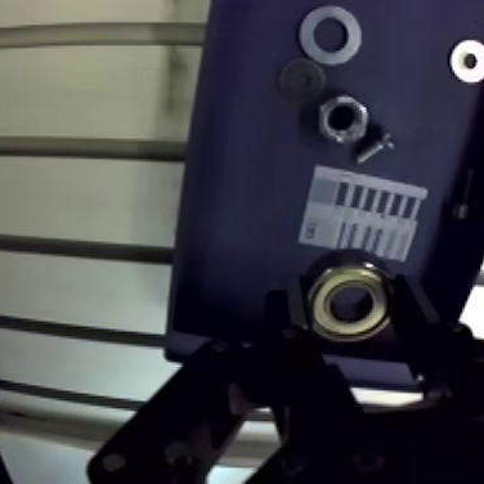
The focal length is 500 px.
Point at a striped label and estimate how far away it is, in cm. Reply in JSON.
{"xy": [363, 211], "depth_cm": 20.8}
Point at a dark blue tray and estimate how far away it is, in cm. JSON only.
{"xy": [249, 193], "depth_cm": 20.6}
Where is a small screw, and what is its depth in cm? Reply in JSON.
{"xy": [371, 148], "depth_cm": 19.0}
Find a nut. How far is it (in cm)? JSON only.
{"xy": [345, 120], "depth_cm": 18.5}
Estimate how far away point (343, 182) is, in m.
0.202
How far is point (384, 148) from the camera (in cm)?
19.5
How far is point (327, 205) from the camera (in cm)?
20.7
